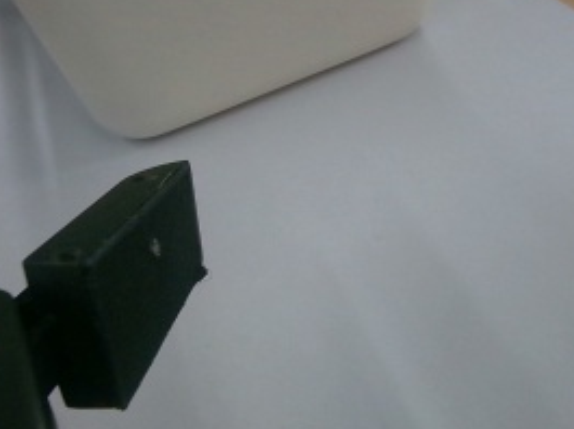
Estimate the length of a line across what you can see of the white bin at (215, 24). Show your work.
Actual size ≈ 22.8 cm
Opposite edges: (37, 36), (408, 36)
Size in pixels = 408 − 37 = 371 px
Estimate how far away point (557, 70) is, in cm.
33.6
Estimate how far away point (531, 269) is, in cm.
23.8
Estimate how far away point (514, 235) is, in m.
0.25
